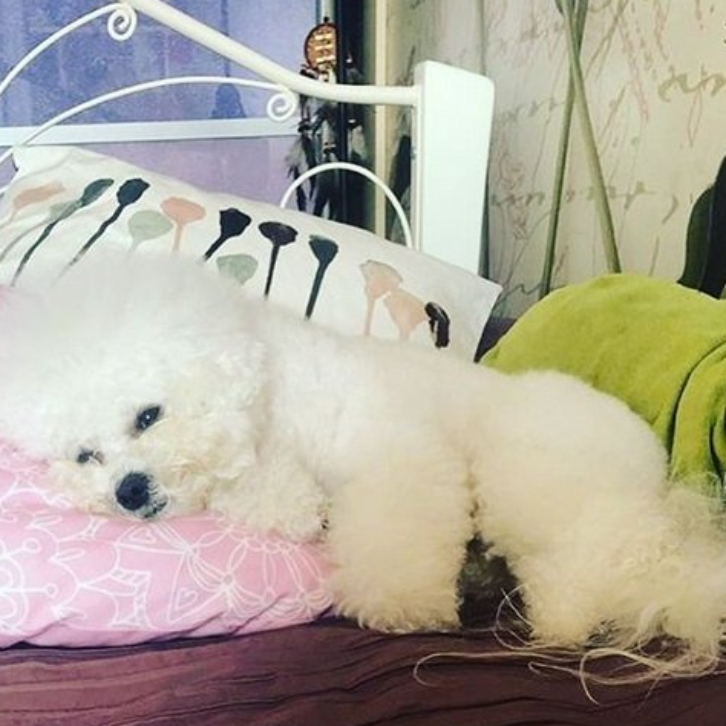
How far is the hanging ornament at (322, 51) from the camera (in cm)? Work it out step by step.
Opposite edges: (324, 18), (323, 75)
Real size ≈ 14.1 cm
Size in pixels = √((324 − 323)² + (75 − 18)²) = 57 px
Focal length ≈ 1030 px
Depth = focal length × real size ÷ size in pixels = 1030 × 14.1 ÷ 57 = 254.8 cm
